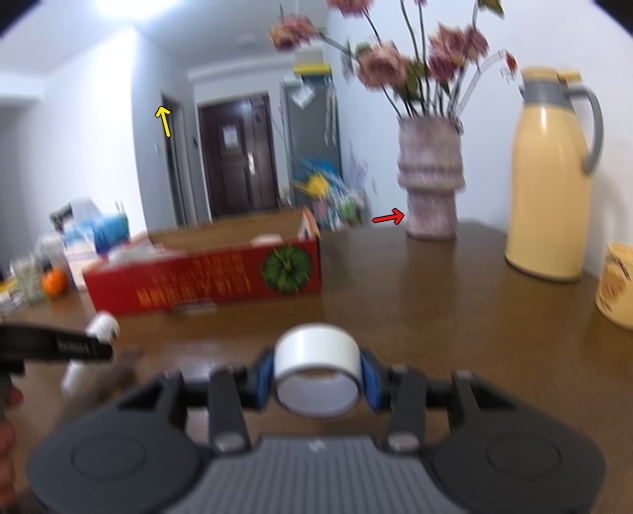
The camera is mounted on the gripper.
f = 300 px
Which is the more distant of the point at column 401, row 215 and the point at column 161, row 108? The point at column 161, row 108
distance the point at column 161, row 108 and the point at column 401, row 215 312.5 cm
